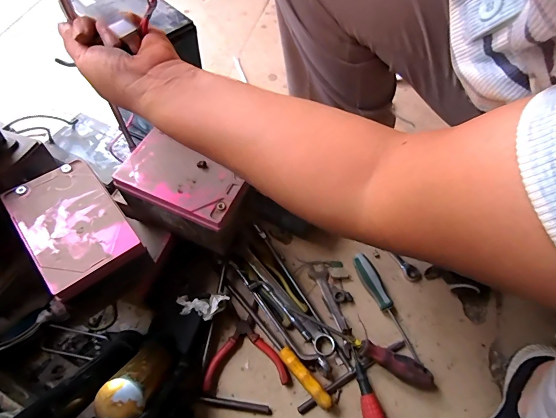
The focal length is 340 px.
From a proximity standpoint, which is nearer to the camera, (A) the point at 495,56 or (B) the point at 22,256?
(A) the point at 495,56

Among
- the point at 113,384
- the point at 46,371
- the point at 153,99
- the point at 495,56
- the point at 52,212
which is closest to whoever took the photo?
the point at 495,56

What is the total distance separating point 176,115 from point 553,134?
234mm

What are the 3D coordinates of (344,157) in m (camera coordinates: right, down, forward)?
(0.042, -0.033, 0.216)

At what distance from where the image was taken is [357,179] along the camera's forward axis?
20.9 cm

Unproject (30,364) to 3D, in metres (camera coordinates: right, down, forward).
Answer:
(-0.345, 0.216, 0.471)

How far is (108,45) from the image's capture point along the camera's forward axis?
293 millimetres

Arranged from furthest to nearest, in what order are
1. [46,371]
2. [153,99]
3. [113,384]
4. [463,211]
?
1. [46,371]
2. [113,384]
3. [153,99]
4. [463,211]

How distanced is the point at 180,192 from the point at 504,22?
0.333 m

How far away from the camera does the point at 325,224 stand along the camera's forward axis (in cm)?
23.2

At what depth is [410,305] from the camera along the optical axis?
543 millimetres

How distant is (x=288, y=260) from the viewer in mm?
568

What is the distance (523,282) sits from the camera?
5.77 inches

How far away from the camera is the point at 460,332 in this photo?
52.8 centimetres

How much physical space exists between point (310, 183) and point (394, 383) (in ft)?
1.296

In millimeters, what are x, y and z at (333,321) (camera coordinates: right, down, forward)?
(84, 172, 518)

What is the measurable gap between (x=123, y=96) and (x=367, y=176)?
0.213 meters

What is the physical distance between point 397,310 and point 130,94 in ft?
1.556

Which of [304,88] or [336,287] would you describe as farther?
[336,287]

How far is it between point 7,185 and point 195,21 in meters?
0.634

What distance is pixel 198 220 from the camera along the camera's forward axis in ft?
1.289

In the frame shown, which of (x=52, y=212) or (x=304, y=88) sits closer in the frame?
(x=52, y=212)

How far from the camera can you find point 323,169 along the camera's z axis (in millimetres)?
218
